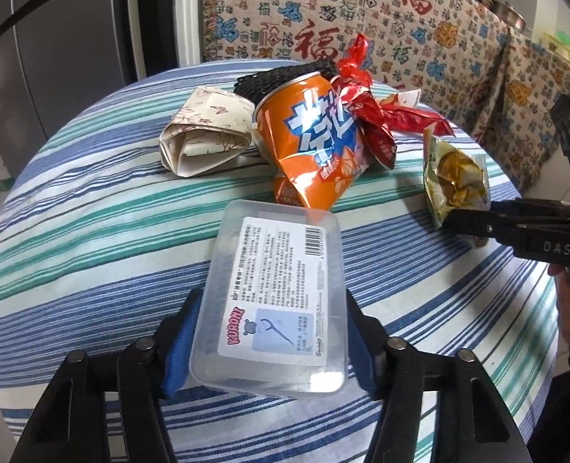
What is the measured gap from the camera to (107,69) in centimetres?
41.9

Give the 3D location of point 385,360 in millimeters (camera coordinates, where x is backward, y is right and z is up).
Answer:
(-72, 34, -43)

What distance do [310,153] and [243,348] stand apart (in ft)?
0.337

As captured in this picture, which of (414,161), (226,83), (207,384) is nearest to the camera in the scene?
(207,384)

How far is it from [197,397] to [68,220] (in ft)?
0.532

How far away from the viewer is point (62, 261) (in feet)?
0.412

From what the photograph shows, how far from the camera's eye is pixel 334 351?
0.087 meters

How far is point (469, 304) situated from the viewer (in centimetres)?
14.3

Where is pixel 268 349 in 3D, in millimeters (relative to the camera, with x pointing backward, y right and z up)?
(-85, -5, -43)

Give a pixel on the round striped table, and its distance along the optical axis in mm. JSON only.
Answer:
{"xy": [100, 219], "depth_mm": 148}

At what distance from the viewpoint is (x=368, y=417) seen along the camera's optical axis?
10.0 cm

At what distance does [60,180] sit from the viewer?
16.6 centimetres

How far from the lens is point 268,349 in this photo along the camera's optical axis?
0.085 m

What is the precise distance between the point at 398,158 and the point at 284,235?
18.2 cm

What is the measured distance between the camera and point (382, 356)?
2.88 inches

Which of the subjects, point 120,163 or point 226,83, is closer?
point 120,163

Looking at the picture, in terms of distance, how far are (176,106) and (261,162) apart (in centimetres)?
15.6

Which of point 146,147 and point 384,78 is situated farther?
point 384,78
